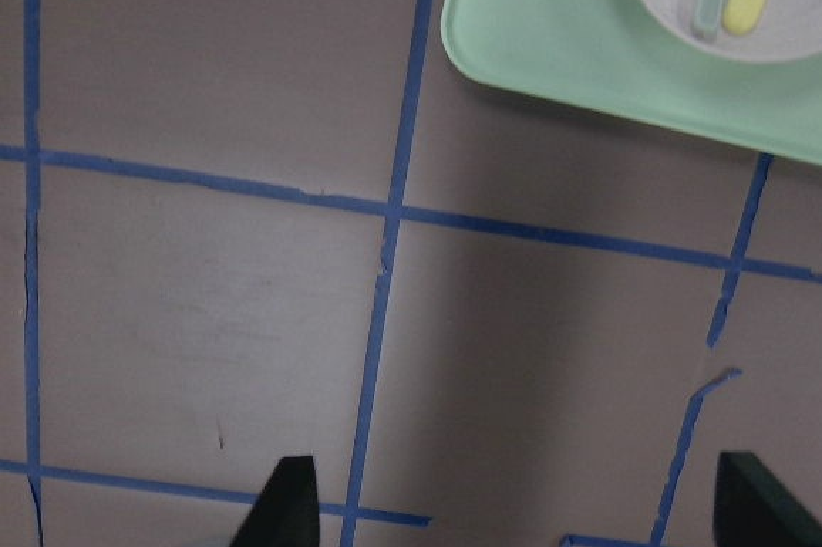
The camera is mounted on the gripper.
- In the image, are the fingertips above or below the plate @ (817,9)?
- below
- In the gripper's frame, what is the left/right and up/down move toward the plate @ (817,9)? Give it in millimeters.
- right: 193mm, then up: 165mm
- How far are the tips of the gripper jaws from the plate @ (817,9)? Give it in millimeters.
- 380mm
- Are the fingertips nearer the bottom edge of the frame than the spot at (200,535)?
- no
